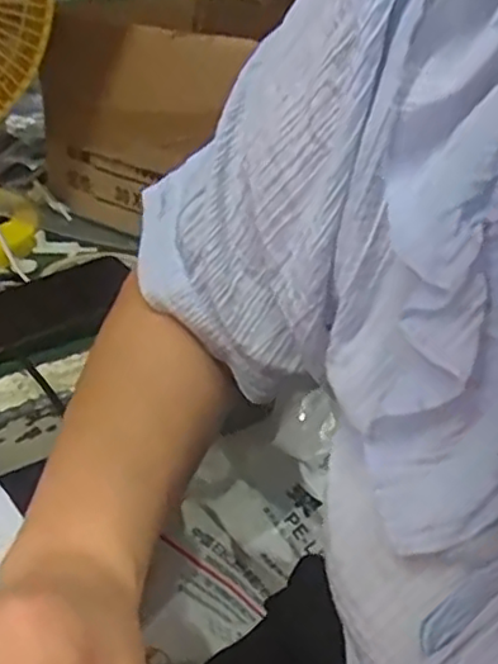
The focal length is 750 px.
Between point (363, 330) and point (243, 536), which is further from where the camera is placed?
point (243, 536)

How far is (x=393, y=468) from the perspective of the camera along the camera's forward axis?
252 mm

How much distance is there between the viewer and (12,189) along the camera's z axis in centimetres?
80.9

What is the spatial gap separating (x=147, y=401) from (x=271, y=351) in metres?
0.064

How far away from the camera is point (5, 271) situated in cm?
65.6

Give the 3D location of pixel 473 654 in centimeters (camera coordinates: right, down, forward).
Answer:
(6.2, 9.0, 20.9)

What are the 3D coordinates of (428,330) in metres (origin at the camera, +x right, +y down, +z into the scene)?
(0.050, 0.001, 0.223)

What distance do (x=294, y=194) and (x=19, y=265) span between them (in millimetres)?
431

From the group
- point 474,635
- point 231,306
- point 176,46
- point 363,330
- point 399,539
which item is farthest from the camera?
point 176,46

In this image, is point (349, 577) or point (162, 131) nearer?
point (349, 577)

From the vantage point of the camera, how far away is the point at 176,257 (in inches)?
14.77

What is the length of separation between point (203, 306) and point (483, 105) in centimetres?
17.1

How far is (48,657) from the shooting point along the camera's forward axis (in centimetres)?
17.6

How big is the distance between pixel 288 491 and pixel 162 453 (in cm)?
55.0

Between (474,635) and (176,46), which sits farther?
(176,46)

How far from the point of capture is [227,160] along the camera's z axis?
0.344 m

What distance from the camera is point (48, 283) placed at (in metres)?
0.609

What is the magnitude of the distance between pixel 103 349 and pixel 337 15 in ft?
0.633

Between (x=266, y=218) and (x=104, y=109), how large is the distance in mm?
404

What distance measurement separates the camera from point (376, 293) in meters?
0.275

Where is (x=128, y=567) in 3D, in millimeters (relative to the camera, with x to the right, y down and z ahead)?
(-45, 89, 271)

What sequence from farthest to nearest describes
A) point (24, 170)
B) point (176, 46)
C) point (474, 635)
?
point (24, 170)
point (176, 46)
point (474, 635)

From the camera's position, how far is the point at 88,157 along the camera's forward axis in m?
0.736
